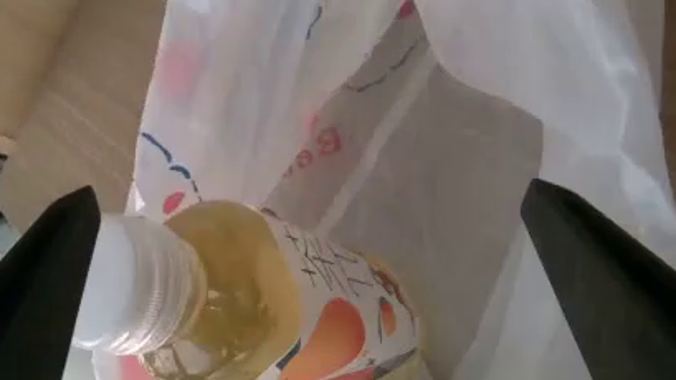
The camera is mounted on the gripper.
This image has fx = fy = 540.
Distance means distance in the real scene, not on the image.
range the spot at pixel (66, 182) to the spot at pixel (280, 238): 27 centimeters
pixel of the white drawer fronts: No white drawer fronts visible
bottle pixel: (253, 306)
